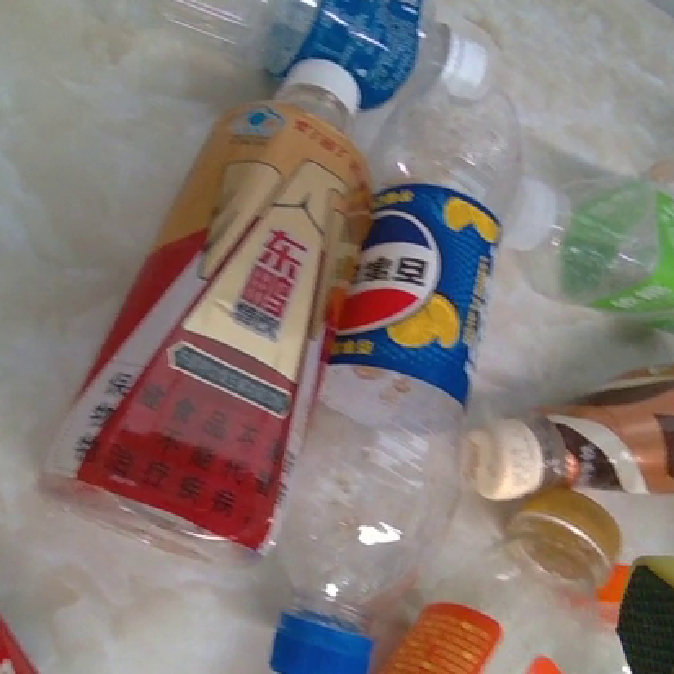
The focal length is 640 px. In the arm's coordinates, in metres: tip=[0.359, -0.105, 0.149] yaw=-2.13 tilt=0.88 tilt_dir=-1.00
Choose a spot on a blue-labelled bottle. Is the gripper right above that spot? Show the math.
Blue-labelled bottle: at (377, 483)
Where the gripper would land: (112, 569)
Offset right in the picture ≈ 0.074 m
Offset up in the picture ≈ 0.027 m
Picture right, in the arm's axes = (cos(yaw), sin(yaw)) = (cos(-2.13), sin(-2.13)) = (-0.531, -0.848)
Picture up, in the arm's axes = (-sin(yaw), cos(yaw)) = (0.848, -0.531)
Move = offset right × picture right + offset up × picture up = 0.074 × (-0.531, -0.848) + 0.027 × (0.848, -0.531) = (-0.016, -0.077) m
Goal = tip + move = (0.359, -0.105) + (-0.016, -0.077) = (0.343, -0.182) m
Length of the move = √((-0.016)² + (-0.077)²) = 0.079 m
Lined up (within 0.02 m)? 0.079 ≥ 0.02, so no
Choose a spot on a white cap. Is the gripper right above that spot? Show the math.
White cap: at (319, 74)
Where the gripper would land: (112, 569)
Offset right in the picture ≈ 0.050 m
Offset up in the picture ≈ 0.177 m
Picture right, in the arm's axes = (cos(yaw), sin(yaw)) = (cos(-2.13), sin(-2.13)) = (-0.531, -0.848)
Picture up, in the arm's axes = (-sin(yaw), cos(yaw)) = (0.848, -0.531)
Move = offset right × picture right + offset up × picture up = 0.050 × (-0.531, -0.848) + 0.177 × (0.848, -0.531) = (0.124, -0.136) m
Goal = tip + move = (0.359, -0.105) + (0.124, -0.136) = (0.483, -0.241) m
Length of the move = √(0.124² + (-0.136)²) = 0.184 m
Lined up (within 0.02 m)? 0.184 ≥ 0.02, so no
